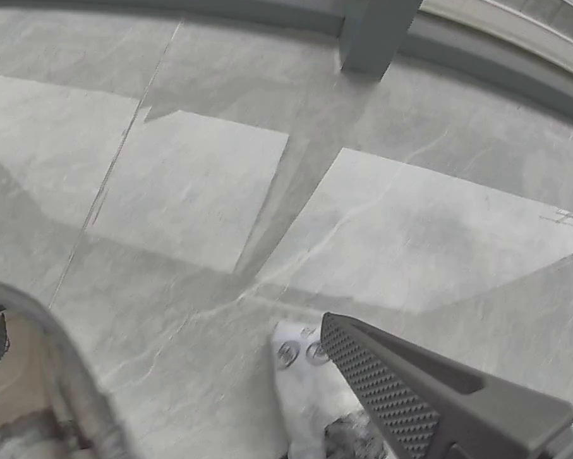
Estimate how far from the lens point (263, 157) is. 349mm
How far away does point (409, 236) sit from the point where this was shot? 361mm
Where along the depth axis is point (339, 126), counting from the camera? 388mm
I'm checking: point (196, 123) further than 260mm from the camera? yes
